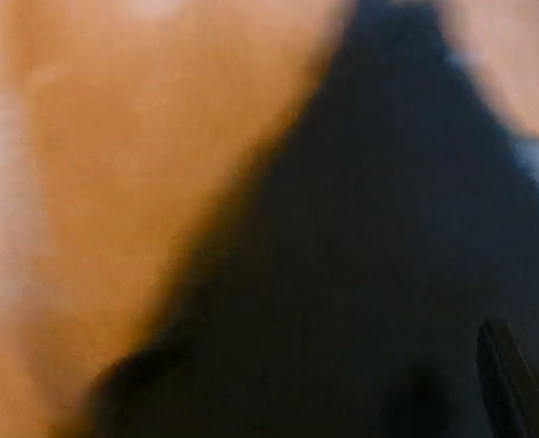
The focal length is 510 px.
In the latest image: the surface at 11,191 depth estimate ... 10.0 cm.
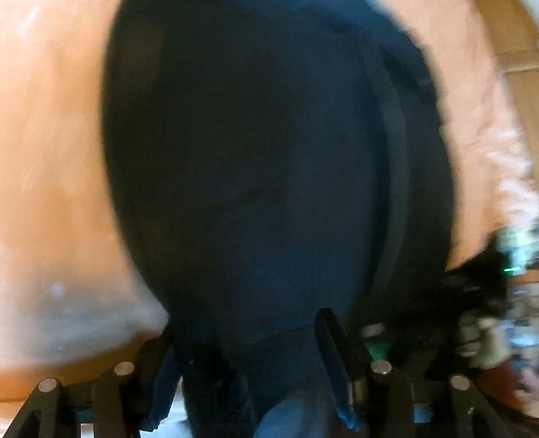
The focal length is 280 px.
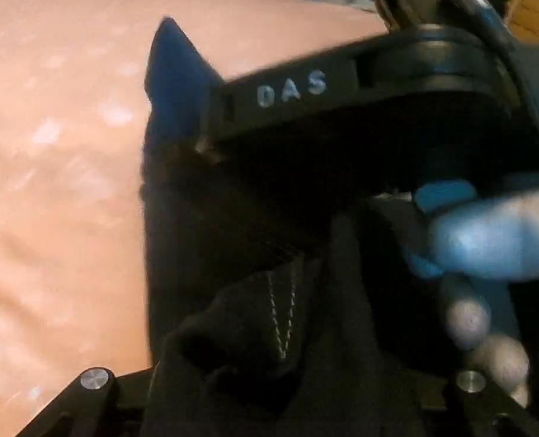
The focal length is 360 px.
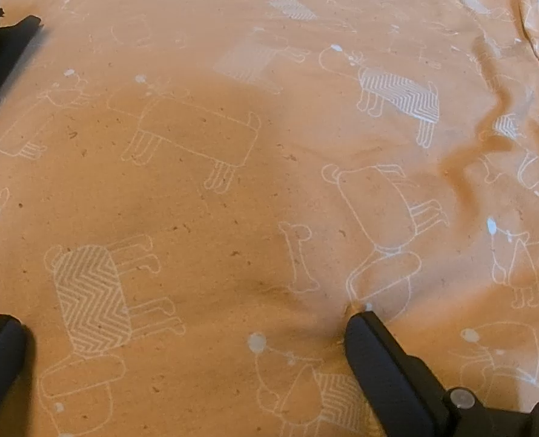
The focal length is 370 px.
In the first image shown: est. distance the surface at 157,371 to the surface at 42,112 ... 6.4 cm.
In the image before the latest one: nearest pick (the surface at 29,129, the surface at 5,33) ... The surface at 29,129.
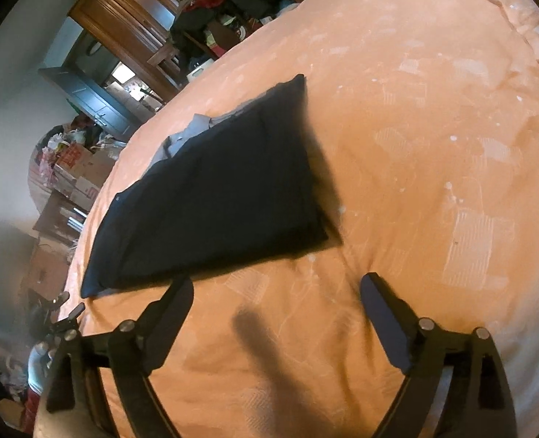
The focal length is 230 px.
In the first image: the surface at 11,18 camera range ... 11.2 cm.
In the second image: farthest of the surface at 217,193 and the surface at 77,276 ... The surface at 217,193.
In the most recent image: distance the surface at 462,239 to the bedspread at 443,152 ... 5.7 cm.
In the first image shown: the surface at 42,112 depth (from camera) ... 11.1 cm.
